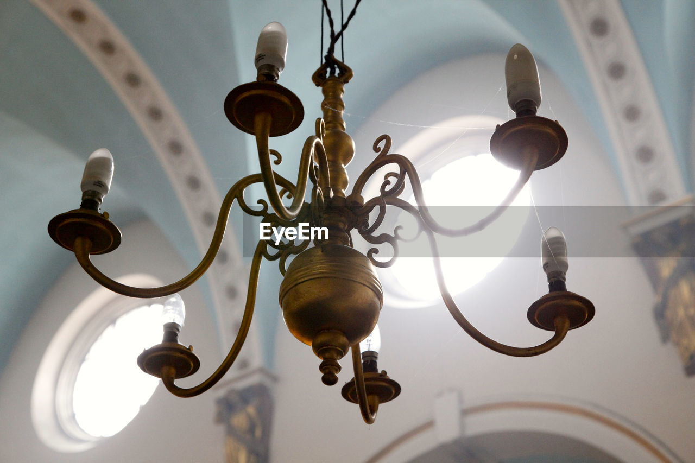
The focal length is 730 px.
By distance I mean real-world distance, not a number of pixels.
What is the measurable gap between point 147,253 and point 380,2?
137 inches

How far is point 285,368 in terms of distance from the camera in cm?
555

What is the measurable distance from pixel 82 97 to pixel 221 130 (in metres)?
1.25

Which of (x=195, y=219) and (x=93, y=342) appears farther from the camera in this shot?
(x=93, y=342)

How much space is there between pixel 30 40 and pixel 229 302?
102 inches

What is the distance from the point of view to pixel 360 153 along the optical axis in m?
6.07

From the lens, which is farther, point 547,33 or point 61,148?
point 61,148

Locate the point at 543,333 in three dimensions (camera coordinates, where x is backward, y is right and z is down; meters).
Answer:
(-4.39, 1.17, 0.61)

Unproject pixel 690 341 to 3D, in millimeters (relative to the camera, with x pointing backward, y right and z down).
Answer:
(-3875, 1810, 579)

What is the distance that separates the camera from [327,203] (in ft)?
7.20

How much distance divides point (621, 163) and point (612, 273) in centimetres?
67

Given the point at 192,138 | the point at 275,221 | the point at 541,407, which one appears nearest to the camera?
the point at 275,221

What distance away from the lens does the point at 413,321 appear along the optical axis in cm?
510

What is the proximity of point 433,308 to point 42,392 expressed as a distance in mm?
4119

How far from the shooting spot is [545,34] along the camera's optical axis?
4.79 meters

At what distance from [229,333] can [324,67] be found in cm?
350

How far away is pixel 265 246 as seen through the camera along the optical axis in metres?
2.30

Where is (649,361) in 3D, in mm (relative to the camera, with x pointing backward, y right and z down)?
(-4008, 1650, 709)

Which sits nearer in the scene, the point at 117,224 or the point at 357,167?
the point at 357,167

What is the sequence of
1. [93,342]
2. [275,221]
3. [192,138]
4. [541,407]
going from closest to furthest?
1. [275,221]
2. [541,407]
3. [192,138]
4. [93,342]

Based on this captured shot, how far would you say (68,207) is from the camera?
7543 mm

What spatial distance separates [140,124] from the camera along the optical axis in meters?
5.83

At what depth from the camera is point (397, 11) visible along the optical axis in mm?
5578
